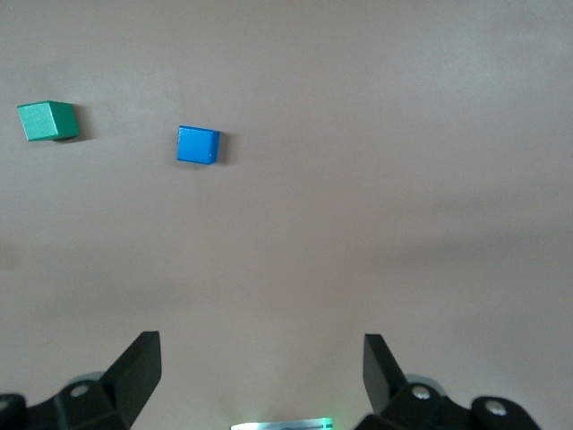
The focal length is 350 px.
To grasp the blue block at 198,147, what opening width is needed (centimeters)? Reply in plain English. -> I'd estimate 5.7 cm.
Depth of the blue block at 198,147 from the viewer (centimeters)? Reply in plain English. -> It's 49.6 cm away.
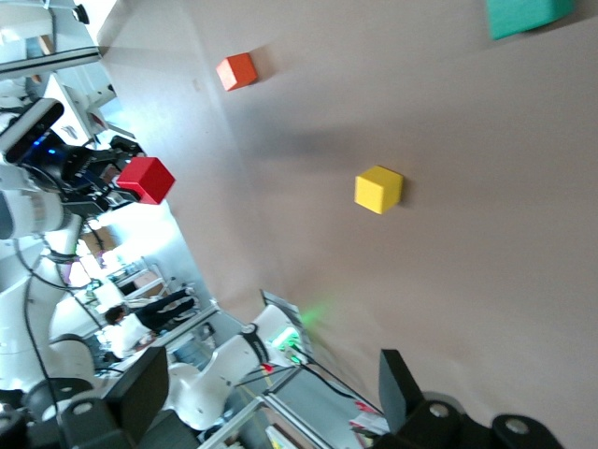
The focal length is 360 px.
To grasp the red block at 235,70, what opening width is needed (centimeters)? Reply in plain English. -> I'd estimate 6.6 cm.
Depth of the blue block at 509,16 from the viewer (centimeters)? Reply in plain English. -> It's 31.4 cm away.
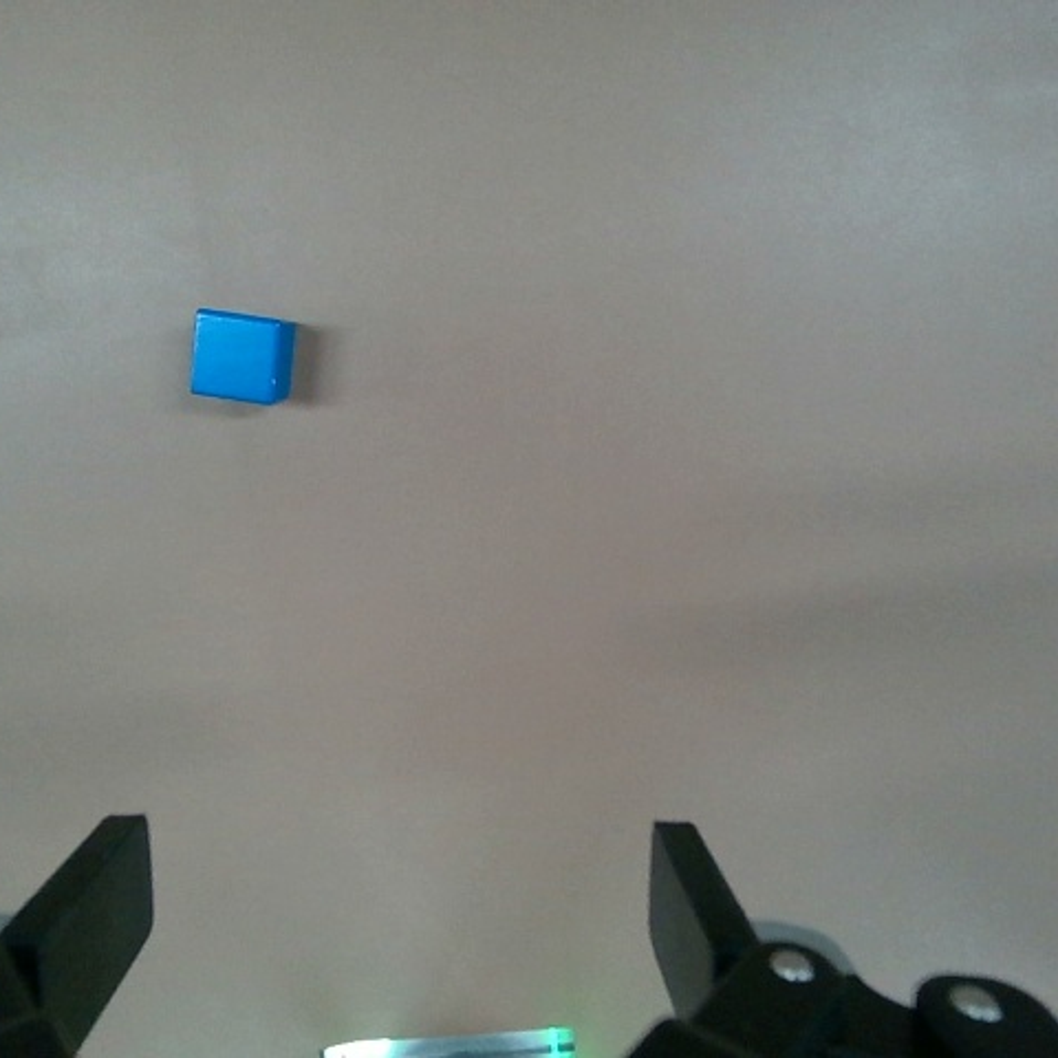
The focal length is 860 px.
Depth of the blue block at 243,362 from the viewer (centimeters)? Reply in plain English. -> It's 49.6 cm away.
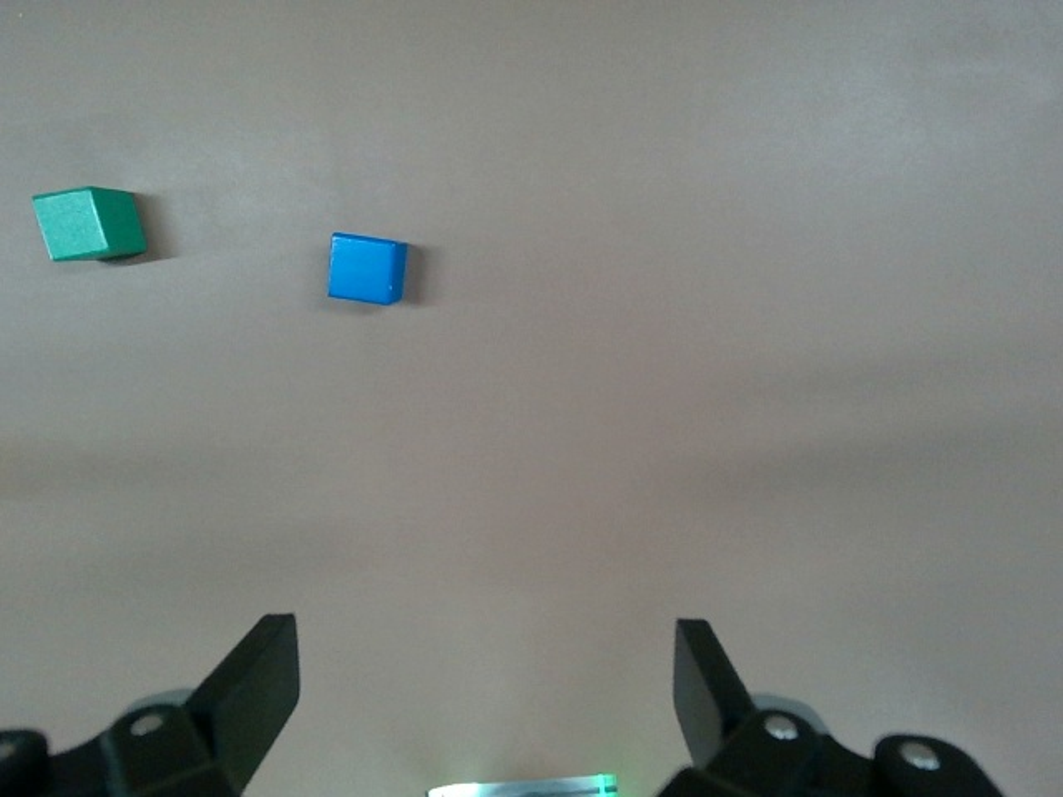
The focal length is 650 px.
Depth of the blue block at 367,273 from the viewer (centimeters)? Reply in plain English. -> It's 49.6 cm away.
